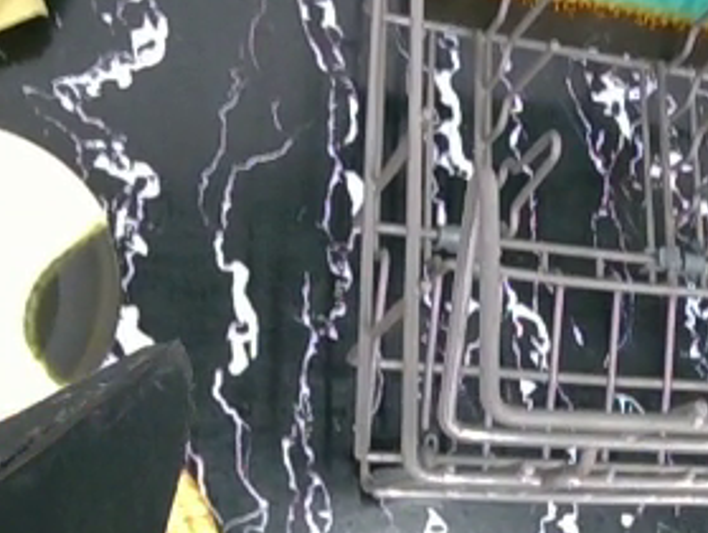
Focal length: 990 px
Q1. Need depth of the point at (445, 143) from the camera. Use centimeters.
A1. 51.7 cm

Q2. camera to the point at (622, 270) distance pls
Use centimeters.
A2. 51.5 cm

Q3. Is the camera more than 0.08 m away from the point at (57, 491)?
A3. Yes

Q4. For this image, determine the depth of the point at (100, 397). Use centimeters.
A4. 12.3 cm

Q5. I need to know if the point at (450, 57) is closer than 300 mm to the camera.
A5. No

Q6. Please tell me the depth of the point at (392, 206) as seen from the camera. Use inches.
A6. 19.7 in

